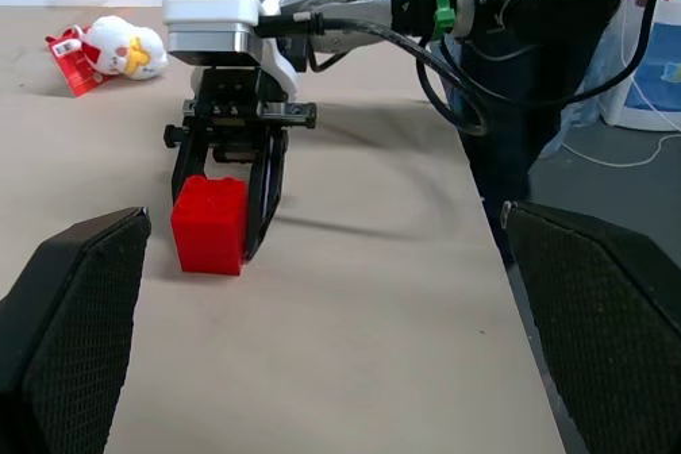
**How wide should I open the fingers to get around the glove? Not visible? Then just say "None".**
None

**Does the red cube measure less than 16 millimetres from side to side? Return a boolean. Not visible? Then just say "None".**
False.

